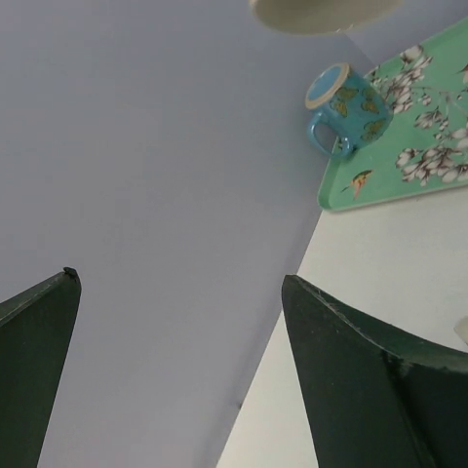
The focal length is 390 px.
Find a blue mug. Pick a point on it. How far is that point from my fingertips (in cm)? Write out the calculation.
Where the fingertips would meet: at (178, 282), depth ≈ 14.9 cm
Blue mug: at (343, 101), depth ≈ 57.1 cm
Ahead = object depth − fingertip depth = 57.1 − 14.9 = 42.2 cm
Right of the fingertips ≈ 23.4 cm
Down from the fingertips ≈ -22.2 cm
Distance = √(ahead² + right² + down²) = √(42.2² + 23.4² + (-22.2)²) = 53.1 cm
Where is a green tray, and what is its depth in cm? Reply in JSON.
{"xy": [443, 141], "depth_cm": 49.1}
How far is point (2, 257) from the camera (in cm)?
43.6
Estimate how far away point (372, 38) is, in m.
0.681
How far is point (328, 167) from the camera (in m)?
0.654
